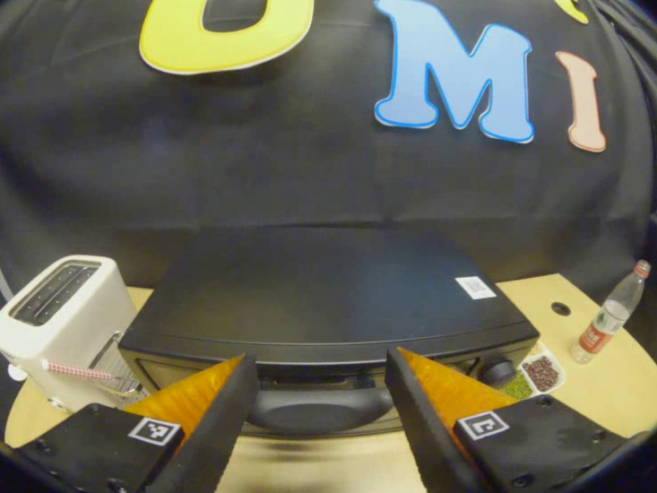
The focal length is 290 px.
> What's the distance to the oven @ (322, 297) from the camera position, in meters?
~0.241 meters
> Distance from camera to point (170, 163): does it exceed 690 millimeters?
no
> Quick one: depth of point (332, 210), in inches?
~18.6 inches
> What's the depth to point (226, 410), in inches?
~3.6 inches
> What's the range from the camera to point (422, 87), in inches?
~15.2 inches
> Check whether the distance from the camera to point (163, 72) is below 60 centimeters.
yes
